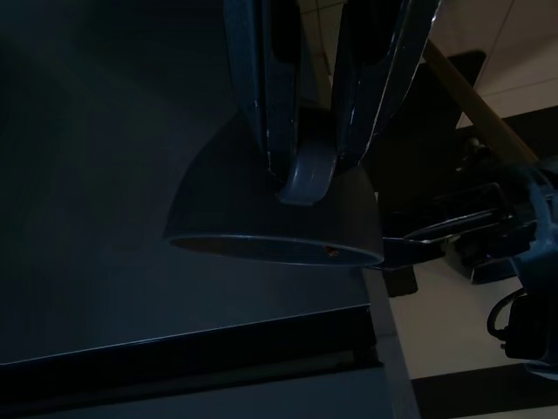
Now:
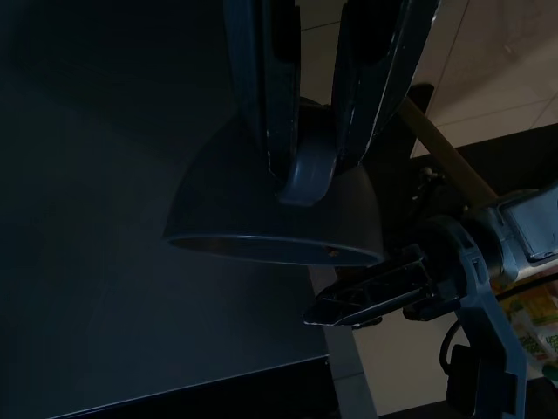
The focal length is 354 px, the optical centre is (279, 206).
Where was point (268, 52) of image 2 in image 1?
on the gripper
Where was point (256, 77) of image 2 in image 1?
on the gripper
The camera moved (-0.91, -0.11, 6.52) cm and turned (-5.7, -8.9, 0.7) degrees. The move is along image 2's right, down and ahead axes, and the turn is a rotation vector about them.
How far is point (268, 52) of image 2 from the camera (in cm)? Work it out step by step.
In image 1: it moves with the camera, so can't triangulate
Depth ≈ 6.4 cm
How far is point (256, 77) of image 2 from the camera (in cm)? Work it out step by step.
In image 1: it moves with the camera, so can't triangulate
Depth ≈ 6.9 cm
